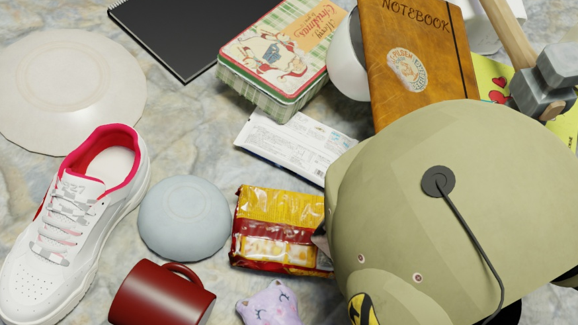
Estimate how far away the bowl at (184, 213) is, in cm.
67.3
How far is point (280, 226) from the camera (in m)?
0.669
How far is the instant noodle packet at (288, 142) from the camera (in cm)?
75.0
